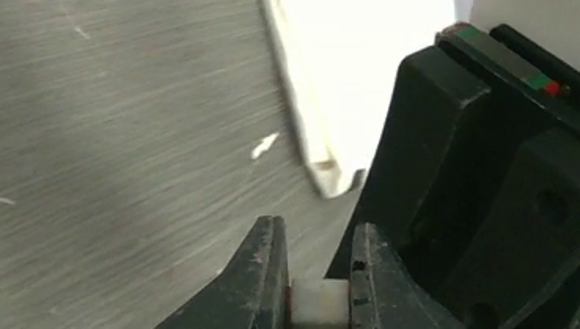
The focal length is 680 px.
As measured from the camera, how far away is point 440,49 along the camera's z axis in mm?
174

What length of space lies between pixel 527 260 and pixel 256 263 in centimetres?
6.7

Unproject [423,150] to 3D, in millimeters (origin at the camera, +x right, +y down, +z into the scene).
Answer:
(34, -4, 168)

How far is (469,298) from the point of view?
16.6 cm

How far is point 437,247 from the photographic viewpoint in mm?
175

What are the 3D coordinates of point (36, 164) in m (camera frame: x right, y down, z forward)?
(-0.108, 0.000, 0.298)

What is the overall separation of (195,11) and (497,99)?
0.864 ft

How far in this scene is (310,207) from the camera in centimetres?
43.3

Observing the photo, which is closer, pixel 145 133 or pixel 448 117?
pixel 448 117

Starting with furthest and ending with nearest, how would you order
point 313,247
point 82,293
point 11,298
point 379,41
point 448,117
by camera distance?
point 379,41
point 313,247
point 82,293
point 11,298
point 448,117

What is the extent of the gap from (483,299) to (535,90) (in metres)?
0.051

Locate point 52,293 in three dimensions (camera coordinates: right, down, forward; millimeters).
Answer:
(-99, 54, 292)

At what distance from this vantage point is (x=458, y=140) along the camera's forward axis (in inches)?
6.33

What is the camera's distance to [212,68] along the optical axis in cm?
39.3

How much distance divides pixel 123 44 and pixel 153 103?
0.107 feet

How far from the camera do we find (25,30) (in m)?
0.307

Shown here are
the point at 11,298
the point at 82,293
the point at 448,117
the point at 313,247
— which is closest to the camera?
the point at 448,117

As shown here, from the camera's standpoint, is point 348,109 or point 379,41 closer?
point 348,109

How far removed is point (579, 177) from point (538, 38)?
42 millimetres

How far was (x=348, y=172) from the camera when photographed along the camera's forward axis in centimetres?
44.1

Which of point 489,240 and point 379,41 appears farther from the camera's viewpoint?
point 379,41

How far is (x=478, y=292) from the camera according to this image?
163 mm

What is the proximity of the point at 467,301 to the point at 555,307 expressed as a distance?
2.4 cm
